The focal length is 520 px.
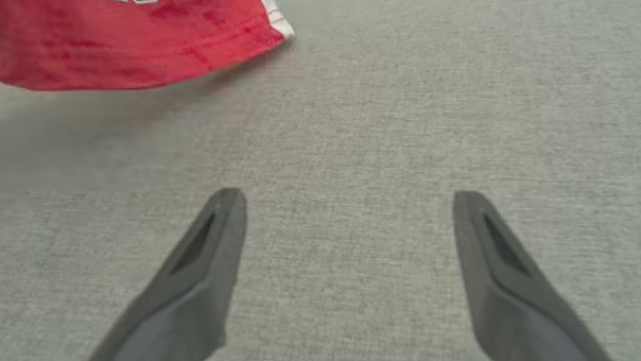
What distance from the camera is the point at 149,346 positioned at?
0.072m

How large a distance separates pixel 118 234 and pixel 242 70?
0.116 m

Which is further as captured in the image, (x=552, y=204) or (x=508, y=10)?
(x=508, y=10)

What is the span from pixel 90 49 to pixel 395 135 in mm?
139

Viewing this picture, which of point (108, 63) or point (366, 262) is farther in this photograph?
point (108, 63)

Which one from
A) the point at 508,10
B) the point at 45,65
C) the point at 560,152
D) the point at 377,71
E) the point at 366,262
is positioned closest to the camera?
the point at 366,262

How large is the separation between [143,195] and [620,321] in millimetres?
176

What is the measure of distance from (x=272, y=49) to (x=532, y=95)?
0.142 meters

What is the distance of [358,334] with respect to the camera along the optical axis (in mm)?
158

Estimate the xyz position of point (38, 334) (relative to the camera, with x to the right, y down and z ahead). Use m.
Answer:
(-0.096, 0.052, 0.180)

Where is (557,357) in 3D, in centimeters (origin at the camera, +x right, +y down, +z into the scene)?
(3.2, 2.4, 7.1)

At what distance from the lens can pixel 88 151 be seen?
250 mm

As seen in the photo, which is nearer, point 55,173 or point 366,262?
point 366,262

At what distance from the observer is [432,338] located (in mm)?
153

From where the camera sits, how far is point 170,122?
254 mm

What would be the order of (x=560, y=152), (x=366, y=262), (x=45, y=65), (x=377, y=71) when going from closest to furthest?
(x=366, y=262) → (x=560, y=152) → (x=45, y=65) → (x=377, y=71)

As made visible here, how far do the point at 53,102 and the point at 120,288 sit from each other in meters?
0.157

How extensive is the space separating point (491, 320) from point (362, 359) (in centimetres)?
7.6

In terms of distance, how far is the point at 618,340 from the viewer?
0.143m

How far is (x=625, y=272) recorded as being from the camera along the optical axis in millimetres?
156

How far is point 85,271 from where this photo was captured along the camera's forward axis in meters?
0.196

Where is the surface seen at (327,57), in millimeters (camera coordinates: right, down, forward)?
(4, -65, 274)

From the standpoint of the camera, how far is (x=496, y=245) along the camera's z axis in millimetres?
91
